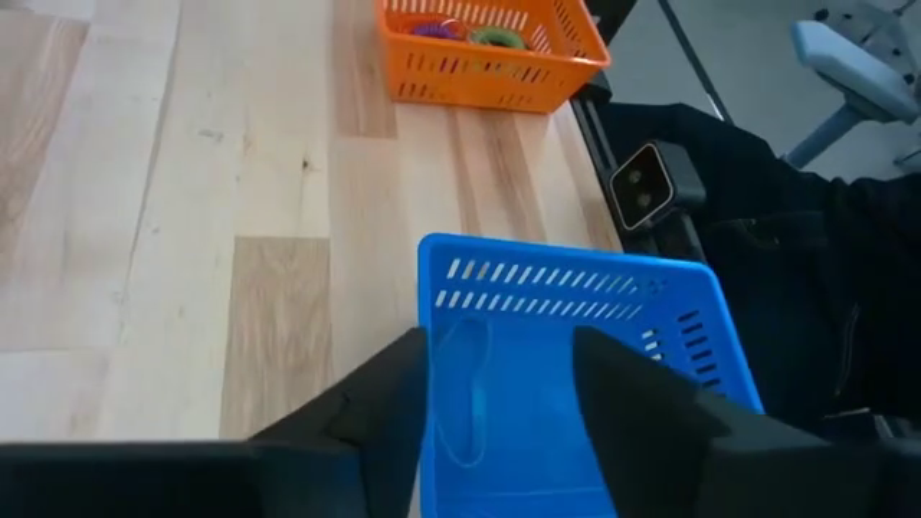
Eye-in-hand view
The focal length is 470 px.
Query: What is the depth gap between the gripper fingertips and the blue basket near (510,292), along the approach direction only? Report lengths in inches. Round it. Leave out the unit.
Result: 5
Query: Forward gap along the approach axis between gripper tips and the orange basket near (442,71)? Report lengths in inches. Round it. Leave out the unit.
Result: 8
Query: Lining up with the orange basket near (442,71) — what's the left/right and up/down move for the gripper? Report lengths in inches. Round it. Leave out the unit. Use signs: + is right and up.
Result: [-1, 3]
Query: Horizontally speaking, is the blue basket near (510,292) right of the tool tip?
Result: yes
